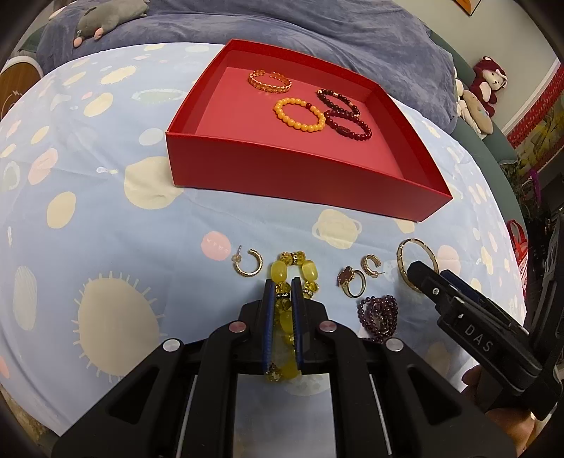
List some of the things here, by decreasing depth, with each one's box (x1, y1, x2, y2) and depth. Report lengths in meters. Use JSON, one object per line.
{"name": "dark red bead bracelet", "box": [316, 89, 360, 117], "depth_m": 0.261}
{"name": "gold bangle", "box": [248, 69, 292, 93], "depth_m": 0.252}
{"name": "dark red bead bracelet", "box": [324, 110, 372, 141], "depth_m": 0.227}
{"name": "orange bead bracelet", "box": [273, 98, 325, 132], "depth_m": 0.211}
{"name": "red box", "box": [166, 40, 452, 221], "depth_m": 0.176}
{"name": "gold ring", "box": [361, 254, 385, 278], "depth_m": 0.154}
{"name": "gold ring", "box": [337, 266, 366, 298], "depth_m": 0.141}
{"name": "dark red bead bracelet", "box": [357, 295, 398, 343], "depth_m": 0.137}
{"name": "yellow bead bracelet", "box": [266, 251, 319, 382], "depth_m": 0.116}

